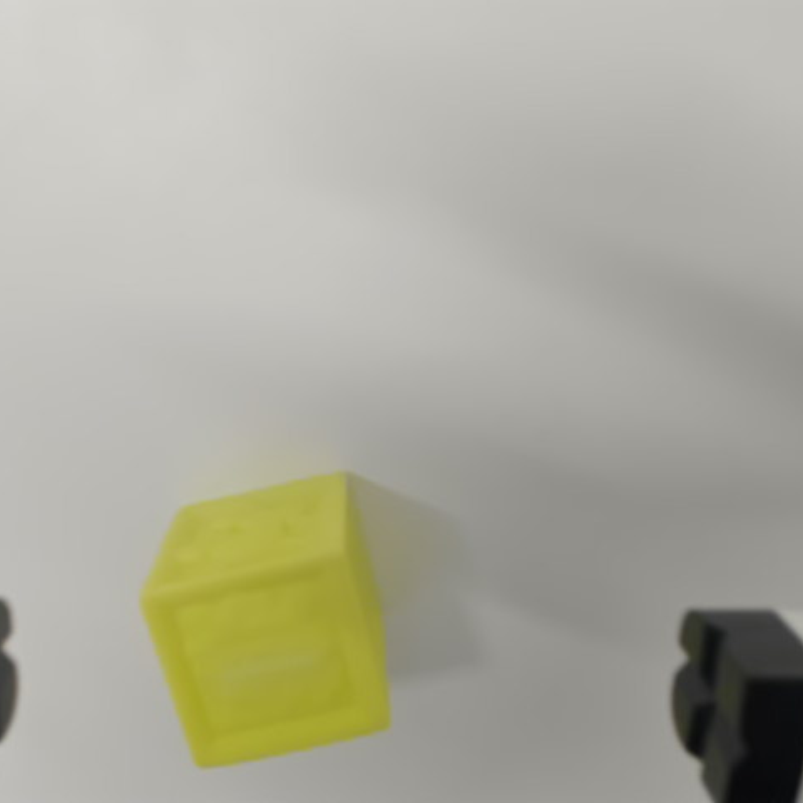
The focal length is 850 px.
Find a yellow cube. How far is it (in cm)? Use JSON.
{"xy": [260, 594], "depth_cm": 21.8}
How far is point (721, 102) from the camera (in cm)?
23.2
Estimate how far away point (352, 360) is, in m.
0.252
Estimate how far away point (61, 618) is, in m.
0.275
